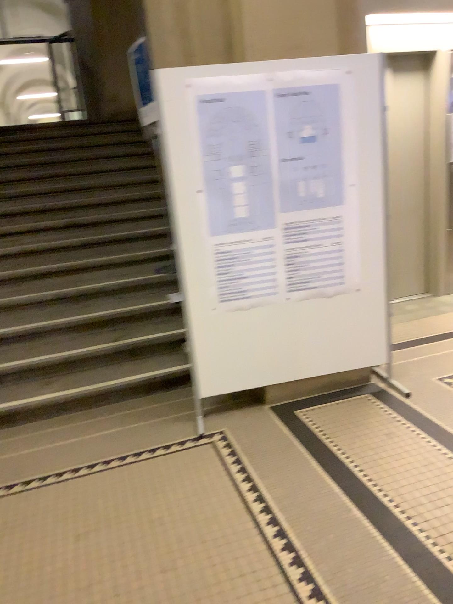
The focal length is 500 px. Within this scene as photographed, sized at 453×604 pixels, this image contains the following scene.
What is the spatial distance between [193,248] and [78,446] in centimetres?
128

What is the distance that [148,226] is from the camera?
4.78 metres

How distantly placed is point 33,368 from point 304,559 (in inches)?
93.9

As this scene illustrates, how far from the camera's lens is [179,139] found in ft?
8.59

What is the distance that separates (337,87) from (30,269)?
287 centimetres

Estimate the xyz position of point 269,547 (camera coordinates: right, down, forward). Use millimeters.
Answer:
(166, 964, 1926)

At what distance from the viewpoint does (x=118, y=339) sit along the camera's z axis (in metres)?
3.61

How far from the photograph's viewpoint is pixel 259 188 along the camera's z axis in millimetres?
2754

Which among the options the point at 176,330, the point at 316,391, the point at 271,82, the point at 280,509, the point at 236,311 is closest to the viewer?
the point at 280,509

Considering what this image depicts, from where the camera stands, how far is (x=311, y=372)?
309cm

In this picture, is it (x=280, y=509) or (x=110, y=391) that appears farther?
(x=110, y=391)

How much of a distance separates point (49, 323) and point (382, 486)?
2.59m

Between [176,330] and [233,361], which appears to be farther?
[176,330]

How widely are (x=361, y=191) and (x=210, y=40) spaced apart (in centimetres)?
119

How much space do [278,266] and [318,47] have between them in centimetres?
122

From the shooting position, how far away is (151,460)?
261 centimetres

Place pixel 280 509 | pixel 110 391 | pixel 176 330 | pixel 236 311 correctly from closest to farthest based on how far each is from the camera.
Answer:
1. pixel 280 509
2. pixel 236 311
3. pixel 110 391
4. pixel 176 330

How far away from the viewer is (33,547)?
6.79ft

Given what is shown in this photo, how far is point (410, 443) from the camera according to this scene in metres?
2.49

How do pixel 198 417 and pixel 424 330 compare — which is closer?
pixel 198 417

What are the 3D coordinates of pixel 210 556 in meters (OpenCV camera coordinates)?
(-0.06, 0.99, 1.91)

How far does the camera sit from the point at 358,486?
7.29ft

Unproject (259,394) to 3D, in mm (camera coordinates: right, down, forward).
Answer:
(214, 619, 3162)
